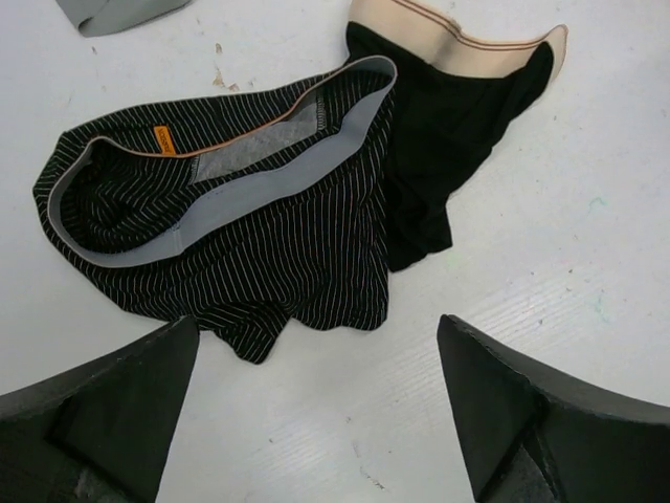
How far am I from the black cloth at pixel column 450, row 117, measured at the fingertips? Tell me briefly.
The black cloth at pixel column 450, row 117 sits 254 millimetres from the gripper's fingertips.
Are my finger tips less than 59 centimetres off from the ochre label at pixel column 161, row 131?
yes
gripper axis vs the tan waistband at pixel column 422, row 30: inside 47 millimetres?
no
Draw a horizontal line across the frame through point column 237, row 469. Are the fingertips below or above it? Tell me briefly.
The fingertips appear above point column 237, row 469 in the frame.
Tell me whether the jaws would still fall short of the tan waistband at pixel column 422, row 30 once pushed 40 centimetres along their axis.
no
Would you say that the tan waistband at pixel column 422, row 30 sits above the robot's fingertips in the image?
Yes.
